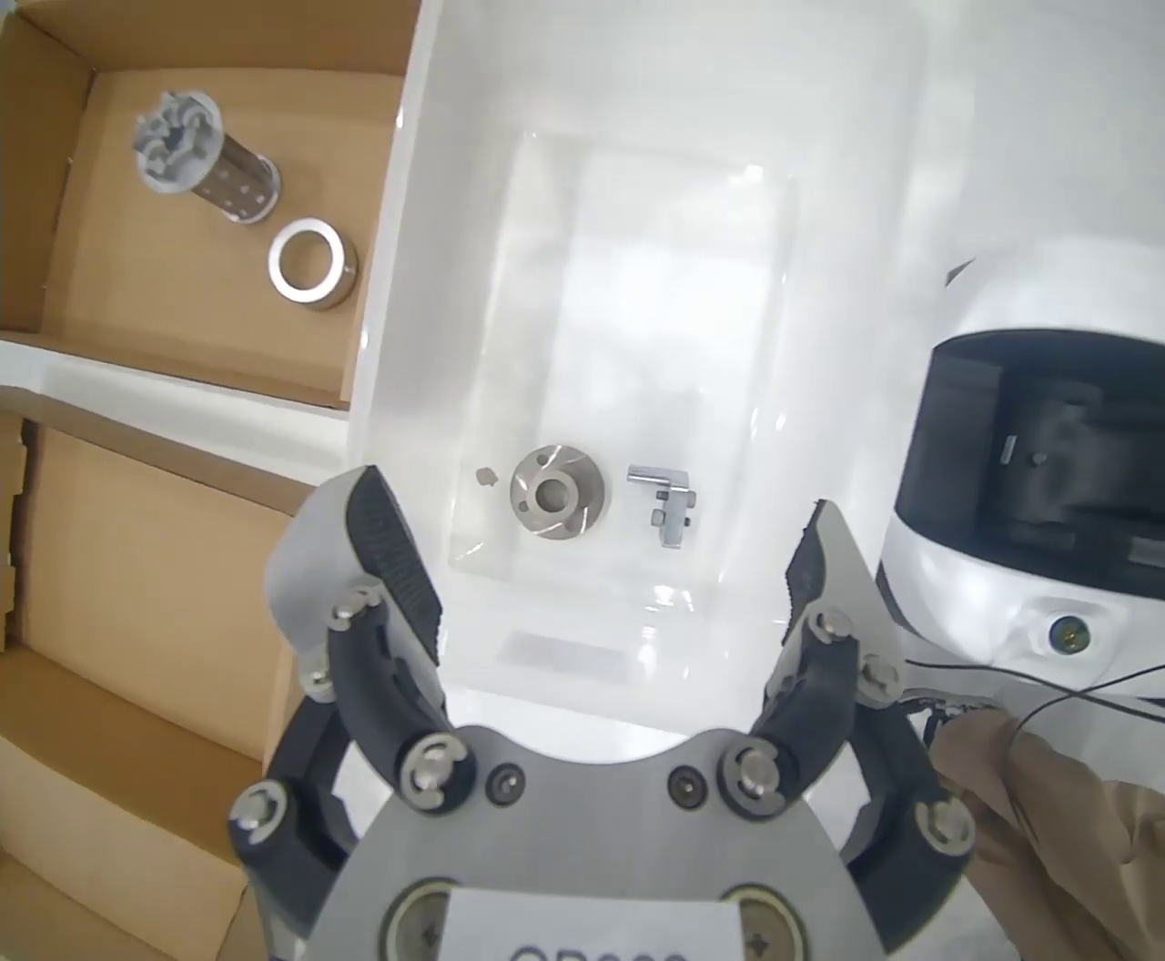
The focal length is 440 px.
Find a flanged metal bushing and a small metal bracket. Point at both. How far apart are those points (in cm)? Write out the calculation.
Flanged metal bushing: pixel (556, 485), depth ~ 24.7 cm
Small metal bracket: pixel (677, 495), depth ~ 24.9 cm
Offset in the image plane ~ 6.9 cm
Depth offset = 24.9 - 24.7 = 0.2 cm
Distance = sqrt(offset in the image plane**2 + depth offset**2) = sqrt(6.9**2 + 0.2**2) = 6.9 cm
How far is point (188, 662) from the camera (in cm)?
28.7
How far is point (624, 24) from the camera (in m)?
0.185
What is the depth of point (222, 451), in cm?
27.6
